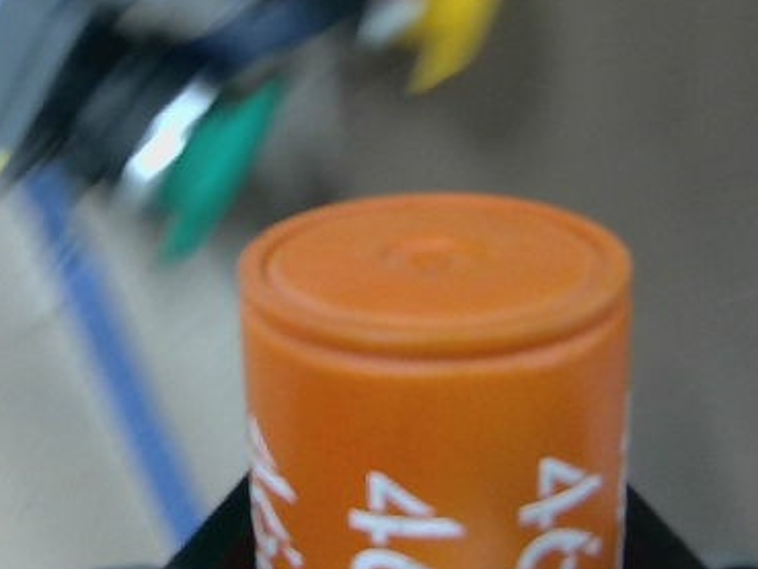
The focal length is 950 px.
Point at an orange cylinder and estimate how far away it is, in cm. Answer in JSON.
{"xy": [430, 422], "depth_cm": 9.4}
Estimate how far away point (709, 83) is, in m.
0.207
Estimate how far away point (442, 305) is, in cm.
10.0
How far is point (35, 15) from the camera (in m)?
0.175
